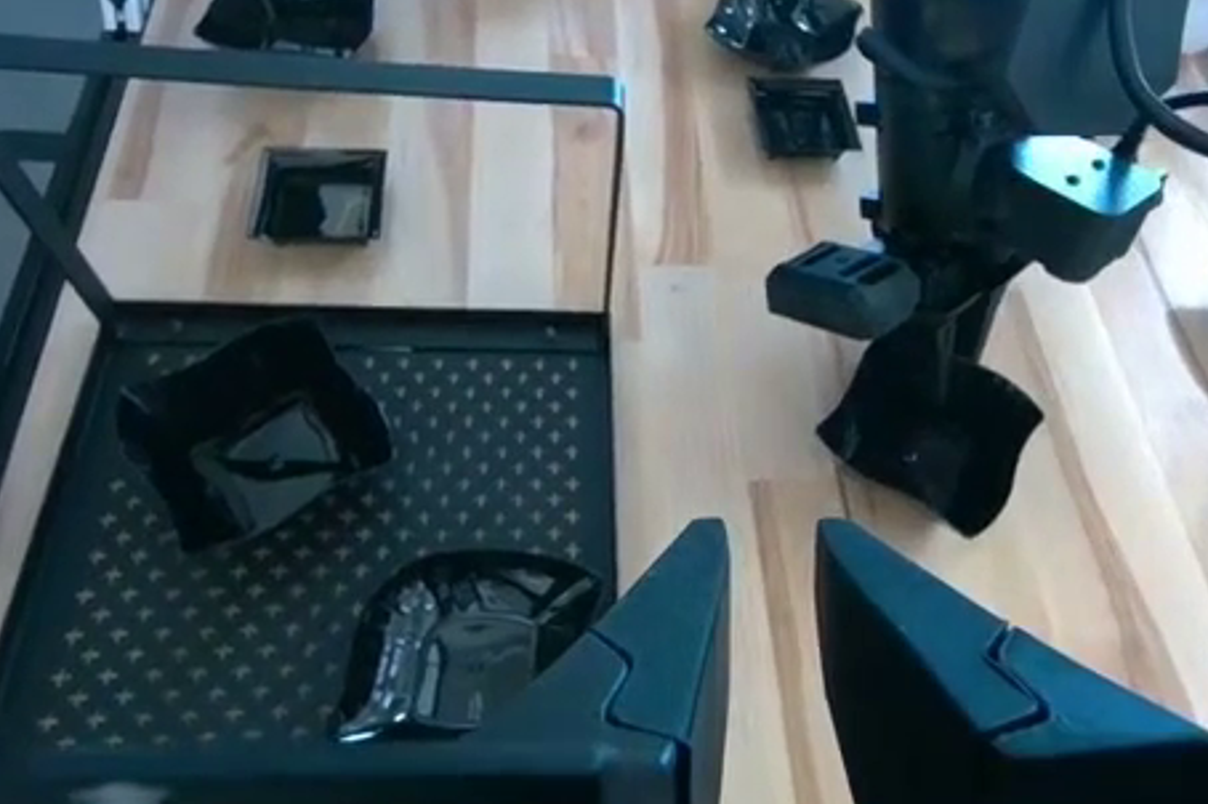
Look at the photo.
1. Is the square black mini plate at 804,118 less than 8.7 centimeters in width?
1) No
2) Yes
2)
2. which direction does the square black mini plate at 804,118 have to move sideways to be centered in the pic?
1) left
2) right
1)
